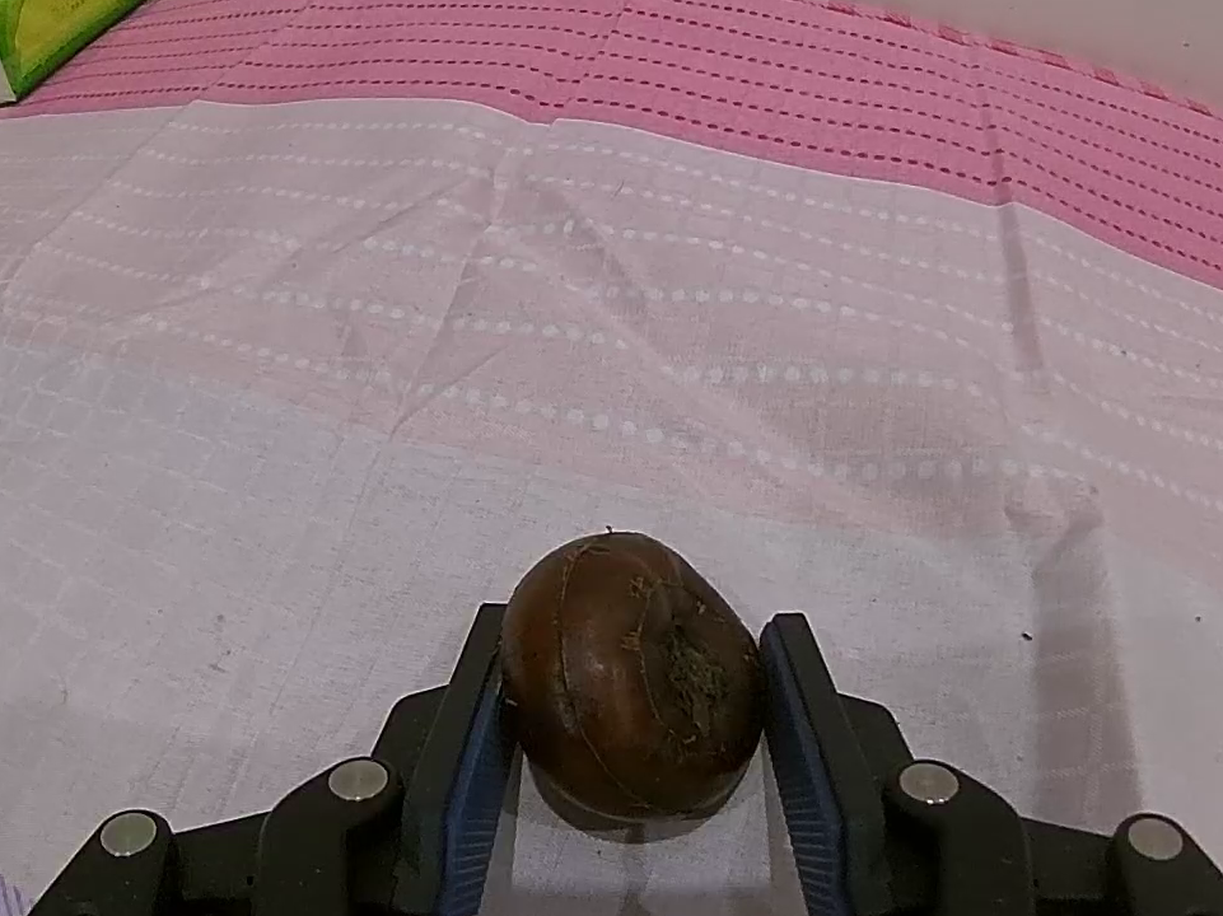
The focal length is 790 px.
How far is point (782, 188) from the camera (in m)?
0.21
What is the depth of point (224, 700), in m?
0.12
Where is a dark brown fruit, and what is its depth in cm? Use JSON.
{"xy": [634, 687], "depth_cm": 9.4}
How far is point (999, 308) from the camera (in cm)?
18.3
